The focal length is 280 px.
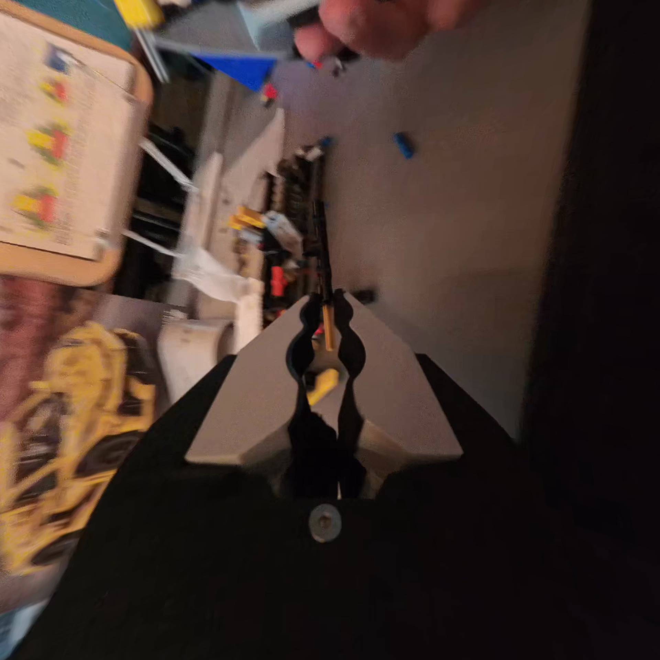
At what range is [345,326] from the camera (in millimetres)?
115

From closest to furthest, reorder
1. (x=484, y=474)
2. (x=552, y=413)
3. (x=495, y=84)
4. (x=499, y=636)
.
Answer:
1. (x=499, y=636)
2. (x=484, y=474)
3. (x=552, y=413)
4. (x=495, y=84)

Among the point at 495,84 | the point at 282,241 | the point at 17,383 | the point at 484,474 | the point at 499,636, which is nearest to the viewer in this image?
the point at 499,636

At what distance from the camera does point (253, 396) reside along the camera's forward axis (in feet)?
0.262

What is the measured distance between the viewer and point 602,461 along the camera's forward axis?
8.4cm

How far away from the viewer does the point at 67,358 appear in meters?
0.354

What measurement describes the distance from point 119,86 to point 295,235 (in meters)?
0.405

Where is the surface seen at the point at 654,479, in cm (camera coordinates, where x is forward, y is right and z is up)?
(7.6, 9.0, -4.1)

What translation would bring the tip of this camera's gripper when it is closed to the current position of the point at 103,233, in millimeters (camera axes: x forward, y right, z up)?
(228, -312, 118)

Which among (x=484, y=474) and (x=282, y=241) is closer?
(x=484, y=474)

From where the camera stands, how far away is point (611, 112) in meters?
0.095

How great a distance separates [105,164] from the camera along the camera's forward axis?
1.255 ft

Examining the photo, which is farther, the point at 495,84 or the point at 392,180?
the point at 392,180

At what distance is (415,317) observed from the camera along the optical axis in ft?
0.525

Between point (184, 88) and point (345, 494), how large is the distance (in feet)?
15.626

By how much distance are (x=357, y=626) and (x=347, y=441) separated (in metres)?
0.040

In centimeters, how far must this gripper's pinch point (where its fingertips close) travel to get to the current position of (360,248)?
6.8

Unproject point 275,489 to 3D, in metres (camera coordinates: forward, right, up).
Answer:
(0.058, -0.011, -0.033)

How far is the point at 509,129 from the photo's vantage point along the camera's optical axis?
0.446 feet

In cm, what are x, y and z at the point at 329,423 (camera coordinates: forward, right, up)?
(19.8, 0.0, -6.7)

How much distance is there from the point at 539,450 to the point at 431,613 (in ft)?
0.272

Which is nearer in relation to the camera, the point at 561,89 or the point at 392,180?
the point at 561,89

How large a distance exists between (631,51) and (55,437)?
0.556 m

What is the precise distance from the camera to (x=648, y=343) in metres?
0.081

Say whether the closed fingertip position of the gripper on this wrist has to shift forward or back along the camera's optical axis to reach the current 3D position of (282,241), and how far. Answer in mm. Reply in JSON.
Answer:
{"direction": "forward", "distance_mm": 83}

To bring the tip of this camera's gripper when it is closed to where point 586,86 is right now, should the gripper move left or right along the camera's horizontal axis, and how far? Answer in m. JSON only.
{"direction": "right", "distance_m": 0.098}
